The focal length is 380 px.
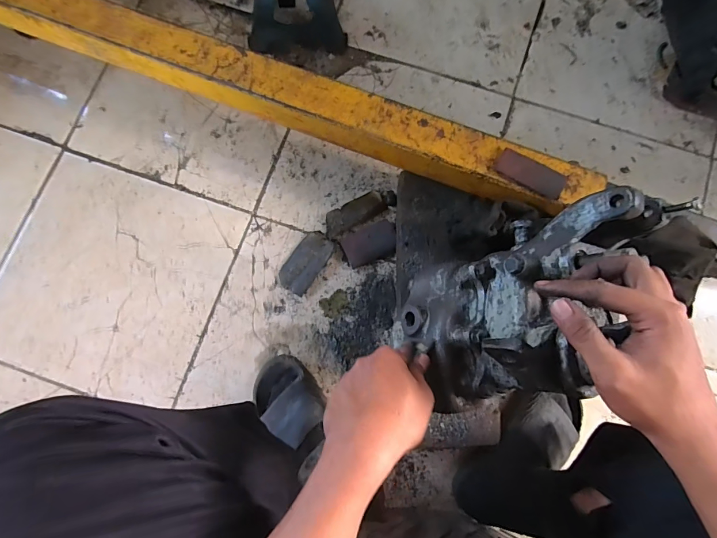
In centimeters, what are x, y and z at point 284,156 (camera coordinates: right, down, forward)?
(-14.1, -21.4, 72.7)

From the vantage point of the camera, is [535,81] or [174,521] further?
[535,81]

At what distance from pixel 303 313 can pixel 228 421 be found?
10.36 inches

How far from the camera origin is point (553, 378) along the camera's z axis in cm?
35.1

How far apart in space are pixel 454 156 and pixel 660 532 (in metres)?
0.48

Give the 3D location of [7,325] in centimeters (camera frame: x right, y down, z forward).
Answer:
(-59.7, 9.7, 65.0)

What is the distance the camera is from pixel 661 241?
510 mm

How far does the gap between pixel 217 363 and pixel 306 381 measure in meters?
0.16

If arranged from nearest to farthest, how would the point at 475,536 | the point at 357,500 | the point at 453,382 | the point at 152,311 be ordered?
1. the point at 357,500
2. the point at 453,382
3. the point at 475,536
4. the point at 152,311

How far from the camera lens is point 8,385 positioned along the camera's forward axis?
64.2 cm

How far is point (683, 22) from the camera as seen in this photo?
674mm

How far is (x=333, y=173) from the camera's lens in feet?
2.38

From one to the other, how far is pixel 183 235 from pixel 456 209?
1.619 feet

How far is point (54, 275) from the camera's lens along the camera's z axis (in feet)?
2.20

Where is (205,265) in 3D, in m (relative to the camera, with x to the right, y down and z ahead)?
(-0.278, -0.006, 0.692)

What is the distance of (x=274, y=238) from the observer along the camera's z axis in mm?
706

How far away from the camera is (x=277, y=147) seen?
727 millimetres

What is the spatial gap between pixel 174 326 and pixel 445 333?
0.49m

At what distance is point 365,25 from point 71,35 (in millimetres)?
504

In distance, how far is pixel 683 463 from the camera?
0.864 feet

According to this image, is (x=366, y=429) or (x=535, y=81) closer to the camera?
(x=366, y=429)

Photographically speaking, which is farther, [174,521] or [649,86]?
[649,86]

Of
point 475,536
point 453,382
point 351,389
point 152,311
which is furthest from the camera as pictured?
point 152,311
